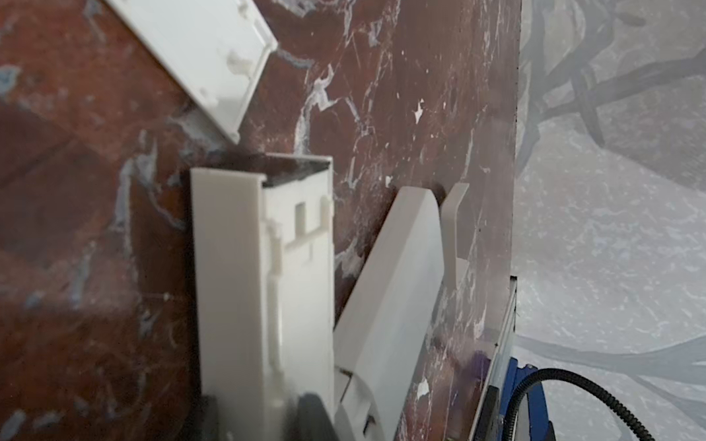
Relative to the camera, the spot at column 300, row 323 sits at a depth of 3.7 inches.
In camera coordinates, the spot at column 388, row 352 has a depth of 6.8 inches.
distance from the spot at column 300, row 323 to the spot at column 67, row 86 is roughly 2.4 inches
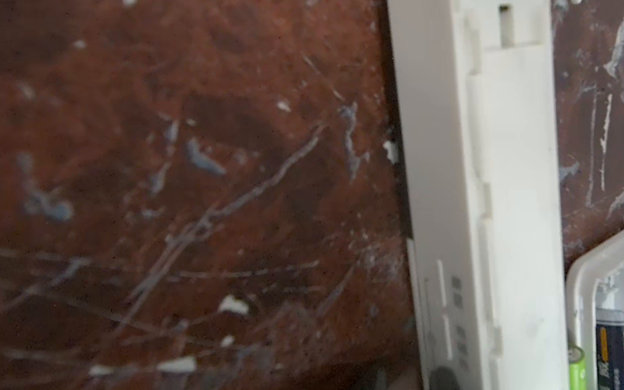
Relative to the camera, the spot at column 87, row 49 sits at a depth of 2.7 inches.
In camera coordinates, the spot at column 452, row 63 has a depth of 2.9 inches.
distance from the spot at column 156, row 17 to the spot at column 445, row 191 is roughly 2.2 inches
